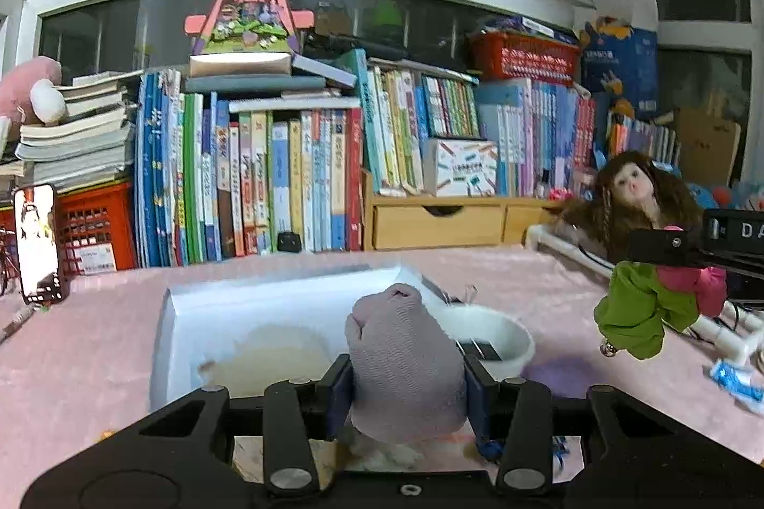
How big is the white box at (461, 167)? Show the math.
Actual span: about 12.9 cm
Edge pixels: (422, 166), (496, 169)
Apparent span = sqrt((496 - 422)^2 + (169 - 166)^2) = 74 px
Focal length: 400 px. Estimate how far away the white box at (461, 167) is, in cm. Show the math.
Distance from the camera = focal length * actual span / apparent span = 400 * 12.9 / 74 = 69.7 cm
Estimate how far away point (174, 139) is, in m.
0.471
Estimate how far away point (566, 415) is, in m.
0.088
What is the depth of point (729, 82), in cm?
58.9
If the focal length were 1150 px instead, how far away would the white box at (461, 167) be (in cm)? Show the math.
Distance from the camera = focal length * actual span / apparent span = 1150 * 12.9 / 74 = 200.5 cm
